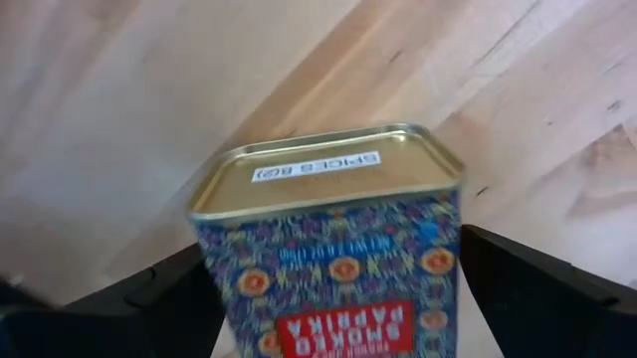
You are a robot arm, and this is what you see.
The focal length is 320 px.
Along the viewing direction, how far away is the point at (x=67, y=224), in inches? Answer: Around 4.6in
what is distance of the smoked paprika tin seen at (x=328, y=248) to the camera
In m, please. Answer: Around 0.074m
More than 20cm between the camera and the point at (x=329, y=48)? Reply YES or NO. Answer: NO
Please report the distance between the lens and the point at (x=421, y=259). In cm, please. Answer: Around 7.6cm
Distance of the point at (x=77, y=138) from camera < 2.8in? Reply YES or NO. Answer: NO
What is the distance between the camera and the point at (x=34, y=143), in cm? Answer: Around 10.4cm
